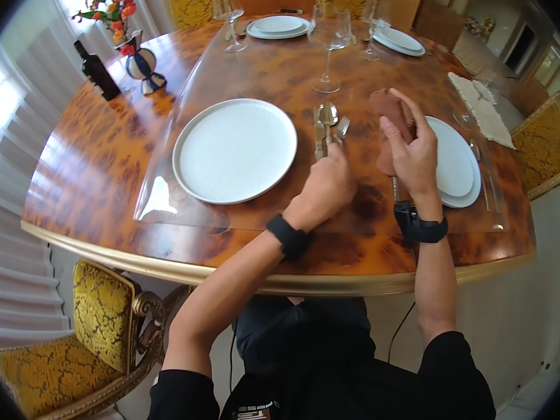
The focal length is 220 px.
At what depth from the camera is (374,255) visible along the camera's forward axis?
328 mm

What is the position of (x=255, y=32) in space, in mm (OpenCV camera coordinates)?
(-85, -619, 557)

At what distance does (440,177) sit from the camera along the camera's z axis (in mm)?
330

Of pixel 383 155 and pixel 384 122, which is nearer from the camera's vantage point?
pixel 384 122

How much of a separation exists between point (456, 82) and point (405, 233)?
71.0 centimetres

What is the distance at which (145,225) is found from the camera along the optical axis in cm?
36.7

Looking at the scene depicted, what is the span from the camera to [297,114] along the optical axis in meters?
0.428

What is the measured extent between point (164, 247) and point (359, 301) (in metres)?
0.498

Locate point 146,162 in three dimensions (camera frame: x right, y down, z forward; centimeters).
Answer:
(-30.7, -10.9, 41.6)

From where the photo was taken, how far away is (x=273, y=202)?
0.373 meters

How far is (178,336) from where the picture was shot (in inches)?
8.73

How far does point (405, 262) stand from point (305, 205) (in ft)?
0.707

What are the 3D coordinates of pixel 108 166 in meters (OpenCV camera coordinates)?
(-0.451, -0.114, 0.425)

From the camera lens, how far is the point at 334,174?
282 millimetres

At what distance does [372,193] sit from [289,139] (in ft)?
0.575

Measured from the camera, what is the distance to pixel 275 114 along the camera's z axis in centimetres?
38.7

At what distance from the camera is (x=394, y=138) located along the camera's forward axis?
9.47 inches

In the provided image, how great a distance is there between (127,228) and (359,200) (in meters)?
0.459

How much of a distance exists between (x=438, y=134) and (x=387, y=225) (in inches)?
10.06
